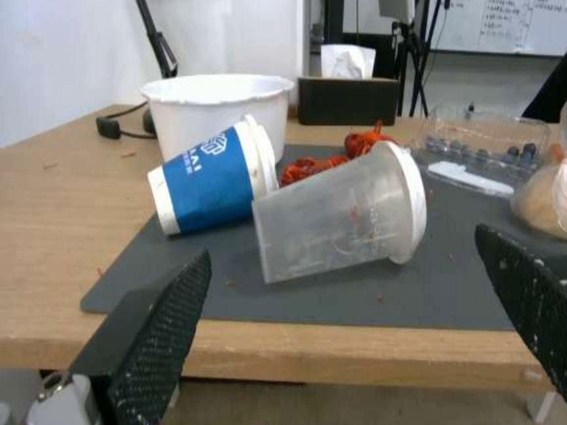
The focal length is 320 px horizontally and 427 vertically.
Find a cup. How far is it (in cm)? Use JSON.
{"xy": [354, 213], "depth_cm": 27.0}
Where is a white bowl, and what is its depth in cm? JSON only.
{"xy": [193, 107], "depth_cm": 40.3}
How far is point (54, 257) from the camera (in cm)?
32.0
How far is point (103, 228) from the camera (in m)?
0.364
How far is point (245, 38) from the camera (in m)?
0.739
